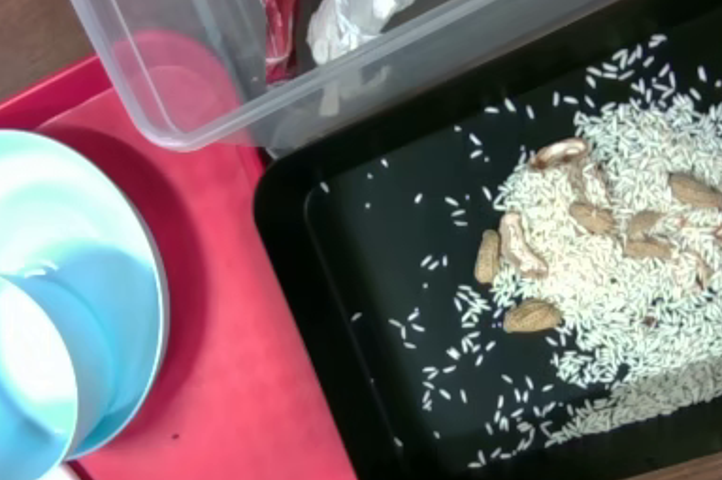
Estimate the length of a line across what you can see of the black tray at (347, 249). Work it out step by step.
Real span ≈ 18.9 cm
Edge pixels: (556, 32), (697, 455)
Span in the image = √((697 - 556)² + (455 - 32)²) = 446 px
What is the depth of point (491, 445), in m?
0.31
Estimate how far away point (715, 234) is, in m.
0.27
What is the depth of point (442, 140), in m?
0.30
